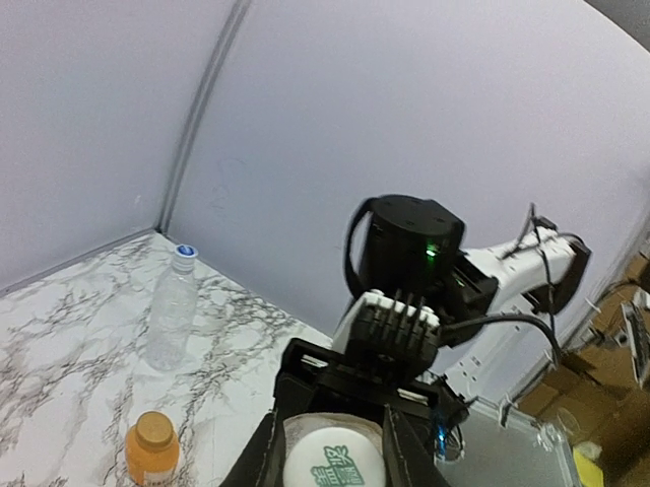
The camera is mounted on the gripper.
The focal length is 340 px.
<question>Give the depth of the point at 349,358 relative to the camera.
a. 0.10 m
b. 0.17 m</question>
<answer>b</answer>
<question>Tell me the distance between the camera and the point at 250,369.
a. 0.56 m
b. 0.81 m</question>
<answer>a</answer>
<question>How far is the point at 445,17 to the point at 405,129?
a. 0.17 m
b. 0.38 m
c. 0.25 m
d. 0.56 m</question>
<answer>c</answer>
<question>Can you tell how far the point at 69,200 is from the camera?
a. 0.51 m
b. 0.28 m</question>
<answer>a</answer>
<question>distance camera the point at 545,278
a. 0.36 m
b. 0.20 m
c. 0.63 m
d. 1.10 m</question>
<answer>a</answer>
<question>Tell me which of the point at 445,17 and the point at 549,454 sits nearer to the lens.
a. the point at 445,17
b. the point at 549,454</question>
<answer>a</answer>
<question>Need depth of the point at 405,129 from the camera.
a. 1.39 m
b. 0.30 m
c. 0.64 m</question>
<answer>c</answer>
